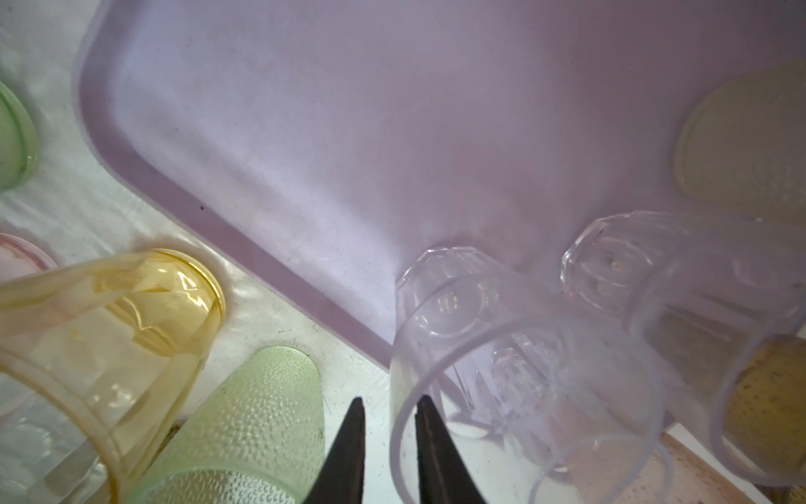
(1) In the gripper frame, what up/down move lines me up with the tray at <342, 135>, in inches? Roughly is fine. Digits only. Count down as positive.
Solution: -3
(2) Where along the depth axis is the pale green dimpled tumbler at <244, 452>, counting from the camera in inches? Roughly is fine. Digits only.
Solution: 4
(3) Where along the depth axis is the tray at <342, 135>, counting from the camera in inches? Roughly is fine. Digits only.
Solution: 5
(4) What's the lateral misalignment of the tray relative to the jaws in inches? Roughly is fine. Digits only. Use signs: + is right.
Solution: -1
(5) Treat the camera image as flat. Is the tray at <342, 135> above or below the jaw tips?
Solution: above
